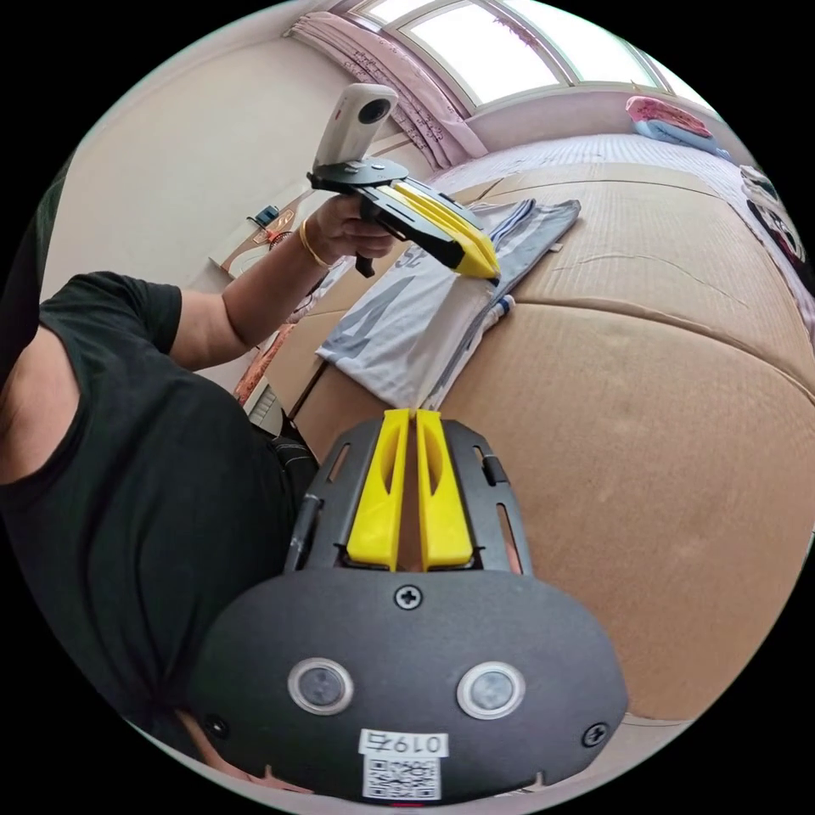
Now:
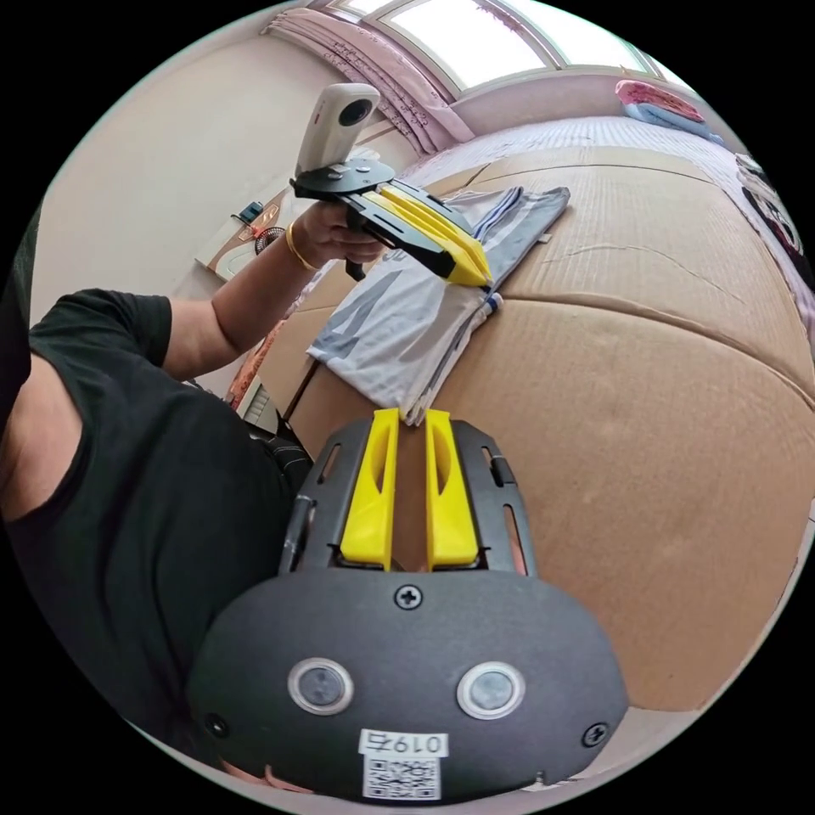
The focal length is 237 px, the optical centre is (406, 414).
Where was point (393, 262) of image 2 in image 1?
[406, 269]
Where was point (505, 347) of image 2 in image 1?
[517, 348]
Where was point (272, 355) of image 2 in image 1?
[280, 357]
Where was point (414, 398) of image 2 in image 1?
[424, 395]
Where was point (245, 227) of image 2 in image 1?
[260, 230]
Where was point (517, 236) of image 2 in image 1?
[529, 245]
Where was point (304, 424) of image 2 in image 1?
[310, 424]
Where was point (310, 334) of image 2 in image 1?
[320, 336]
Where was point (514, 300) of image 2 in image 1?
[526, 303]
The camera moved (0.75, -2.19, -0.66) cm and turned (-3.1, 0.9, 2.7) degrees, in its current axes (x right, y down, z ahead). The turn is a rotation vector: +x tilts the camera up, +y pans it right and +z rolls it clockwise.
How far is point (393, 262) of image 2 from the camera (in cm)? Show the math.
Match in image 1: (406, 269)
Lens distortion: too large to triangulate
Depth by eye ≈ 62.0 cm
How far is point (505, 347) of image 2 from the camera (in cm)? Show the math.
Match in image 1: (517, 348)
Lens distortion: too large to triangulate
Depth by eye ≈ 29.6 cm
